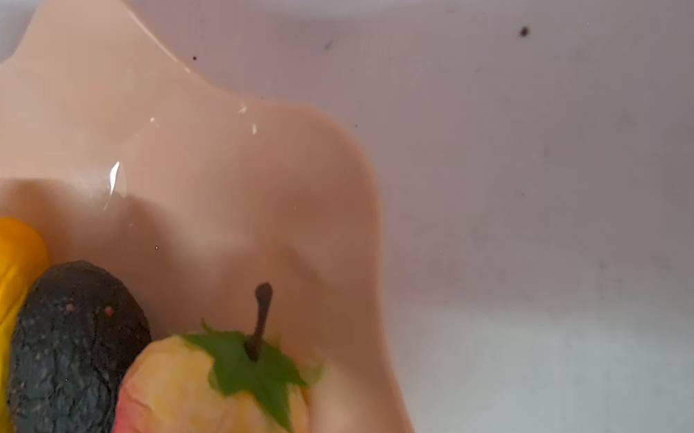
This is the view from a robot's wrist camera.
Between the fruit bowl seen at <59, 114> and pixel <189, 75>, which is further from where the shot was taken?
The fruit bowl seen at <59, 114>.
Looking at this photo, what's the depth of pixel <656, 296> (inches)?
7.1in.
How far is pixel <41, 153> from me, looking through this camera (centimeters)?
16.7cm.
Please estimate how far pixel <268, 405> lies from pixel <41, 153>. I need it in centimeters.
13.2cm.
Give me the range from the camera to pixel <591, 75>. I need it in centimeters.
18.8cm.
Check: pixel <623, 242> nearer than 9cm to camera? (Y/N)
N.
